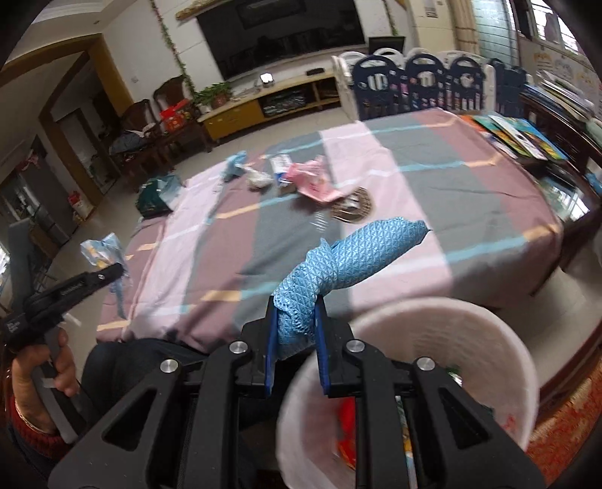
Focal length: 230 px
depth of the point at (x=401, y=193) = 14.1 inches
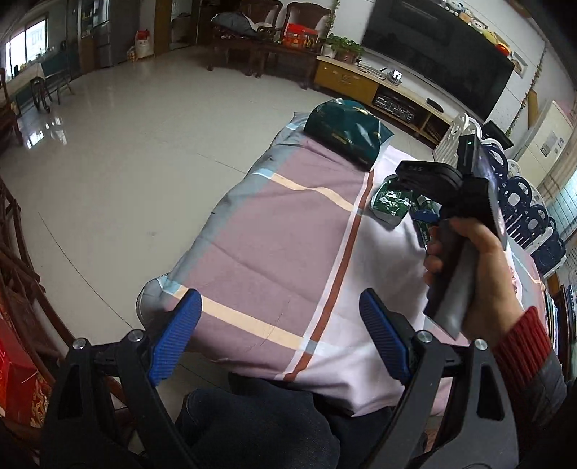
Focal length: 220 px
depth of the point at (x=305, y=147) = 15.3 inches
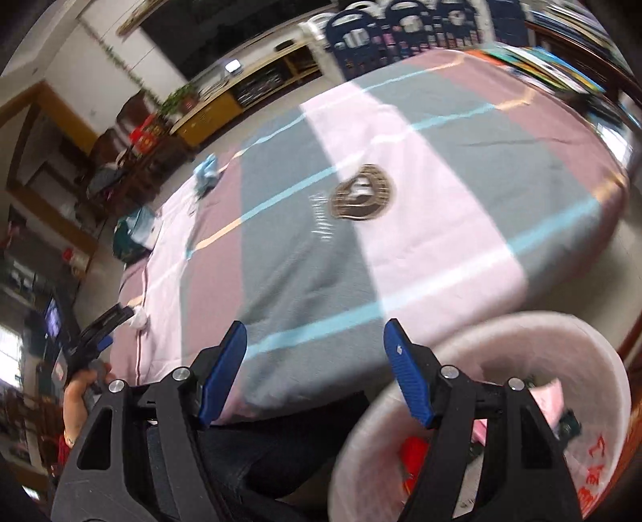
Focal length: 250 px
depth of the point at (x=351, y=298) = 8.7 inches
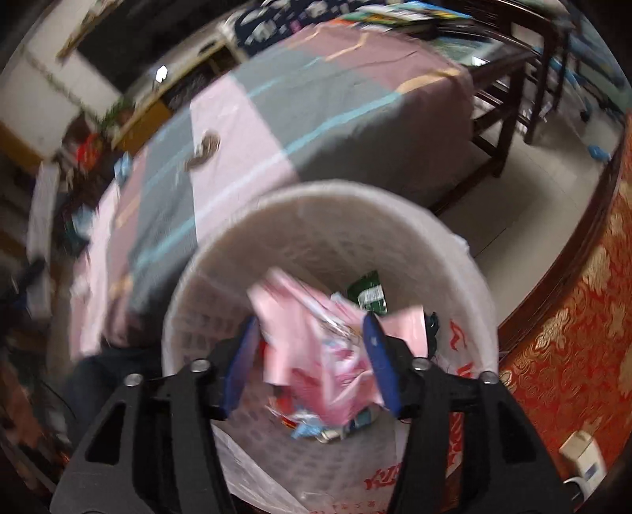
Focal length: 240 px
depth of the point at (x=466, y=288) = 4.9 inches
